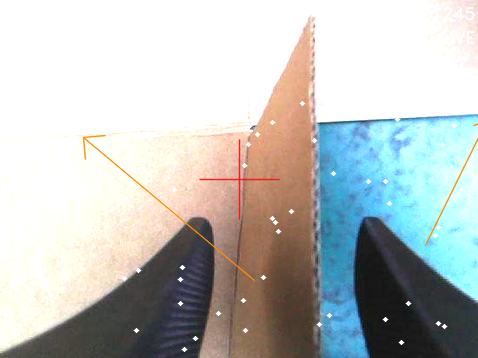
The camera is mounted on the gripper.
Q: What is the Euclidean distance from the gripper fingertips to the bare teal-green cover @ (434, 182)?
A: 3.1 in
